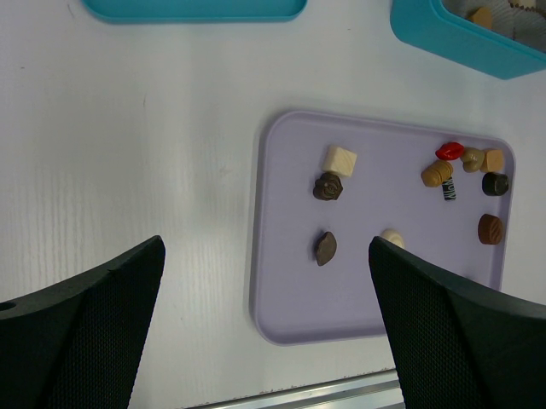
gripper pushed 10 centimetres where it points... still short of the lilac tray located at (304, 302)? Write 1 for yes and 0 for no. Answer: 0
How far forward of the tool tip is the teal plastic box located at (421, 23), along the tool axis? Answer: 24.2 centimetres
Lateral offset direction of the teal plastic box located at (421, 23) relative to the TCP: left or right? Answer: Right
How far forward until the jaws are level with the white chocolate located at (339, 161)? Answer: 14.9 centimetres
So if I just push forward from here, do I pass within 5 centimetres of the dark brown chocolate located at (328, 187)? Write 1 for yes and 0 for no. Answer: 0
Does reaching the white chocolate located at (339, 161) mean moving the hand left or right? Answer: Right
